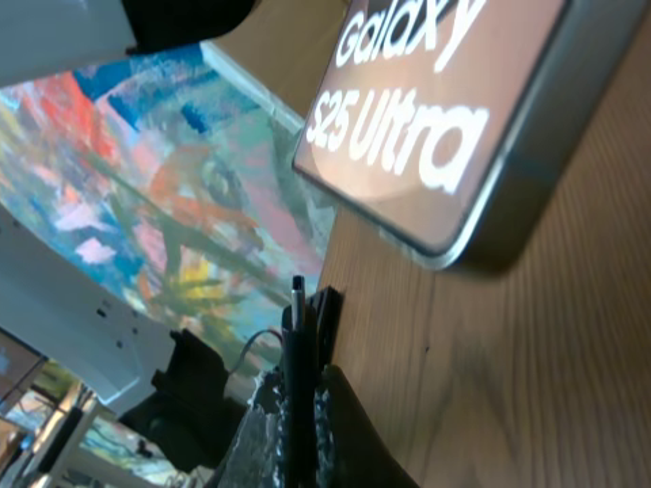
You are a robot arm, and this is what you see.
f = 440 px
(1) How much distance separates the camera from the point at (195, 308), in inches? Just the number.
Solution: 52.8
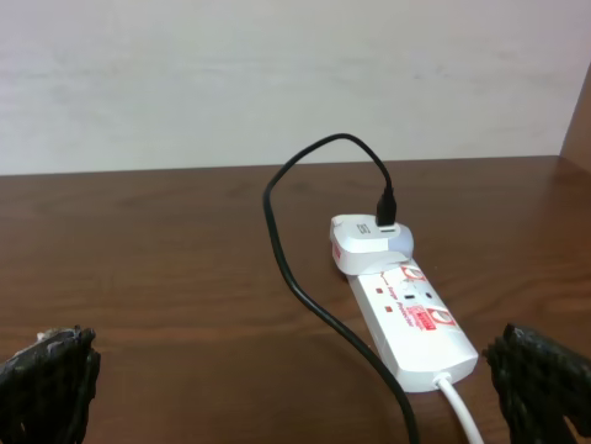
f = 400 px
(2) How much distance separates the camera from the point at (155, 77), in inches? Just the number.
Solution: 21.0
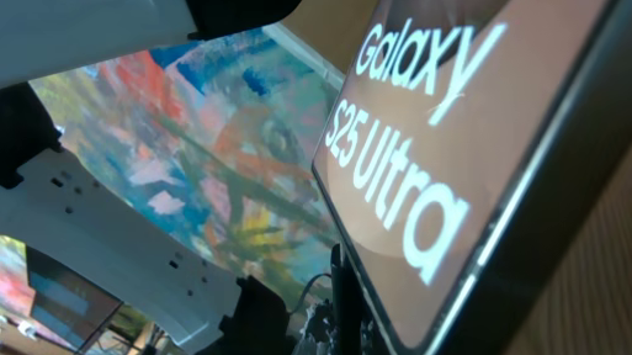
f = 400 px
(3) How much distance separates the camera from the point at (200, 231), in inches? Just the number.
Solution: 54.6
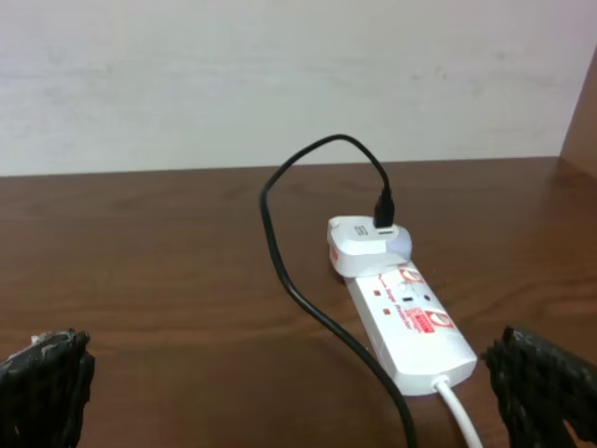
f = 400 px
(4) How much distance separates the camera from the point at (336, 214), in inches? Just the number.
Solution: 19.3
